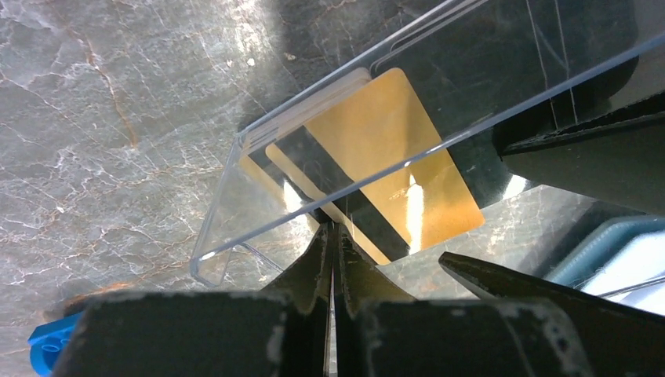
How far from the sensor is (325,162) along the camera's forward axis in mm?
107

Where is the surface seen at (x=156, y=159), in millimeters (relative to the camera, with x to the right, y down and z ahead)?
(-77, -13, 142)

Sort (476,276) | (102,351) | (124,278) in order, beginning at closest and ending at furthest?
(102,351), (476,276), (124,278)

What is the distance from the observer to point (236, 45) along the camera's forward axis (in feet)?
0.370

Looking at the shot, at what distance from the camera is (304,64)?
0.118 metres

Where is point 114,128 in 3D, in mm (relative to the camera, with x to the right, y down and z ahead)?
(-88, -24, 132)

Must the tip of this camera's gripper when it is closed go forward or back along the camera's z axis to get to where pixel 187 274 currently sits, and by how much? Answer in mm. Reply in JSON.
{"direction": "forward", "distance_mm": 49}

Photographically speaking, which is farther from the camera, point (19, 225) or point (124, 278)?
point (124, 278)

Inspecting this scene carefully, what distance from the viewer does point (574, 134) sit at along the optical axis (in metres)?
0.103

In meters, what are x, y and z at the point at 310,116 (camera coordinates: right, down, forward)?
(-0.010, -0.025, 0.117)

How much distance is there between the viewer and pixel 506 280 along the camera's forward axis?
91mm

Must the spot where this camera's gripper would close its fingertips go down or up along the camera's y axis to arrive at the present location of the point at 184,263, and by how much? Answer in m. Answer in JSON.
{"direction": "down", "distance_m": 0.023}

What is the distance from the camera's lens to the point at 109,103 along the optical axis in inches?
4.90

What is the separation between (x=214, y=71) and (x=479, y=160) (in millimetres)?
108

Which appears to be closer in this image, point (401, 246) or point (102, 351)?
point (102, 351)

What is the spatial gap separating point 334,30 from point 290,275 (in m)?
0.079

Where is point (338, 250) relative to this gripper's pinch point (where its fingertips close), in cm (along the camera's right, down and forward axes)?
(0.2, 0.1, -3.9)

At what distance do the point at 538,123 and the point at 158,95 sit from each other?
143 millimetres

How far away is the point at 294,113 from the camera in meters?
0.122

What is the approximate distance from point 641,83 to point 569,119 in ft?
0.080

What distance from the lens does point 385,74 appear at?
10.9cm

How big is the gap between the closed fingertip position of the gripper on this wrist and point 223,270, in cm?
8.6

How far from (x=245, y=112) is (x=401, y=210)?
0.075 meters

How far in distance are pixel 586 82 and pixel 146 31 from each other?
0.151 metres

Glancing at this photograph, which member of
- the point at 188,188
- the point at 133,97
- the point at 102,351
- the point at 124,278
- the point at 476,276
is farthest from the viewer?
the point at 124,278

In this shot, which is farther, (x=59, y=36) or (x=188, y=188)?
(x=188, y=188)

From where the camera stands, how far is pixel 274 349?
0.031 metres
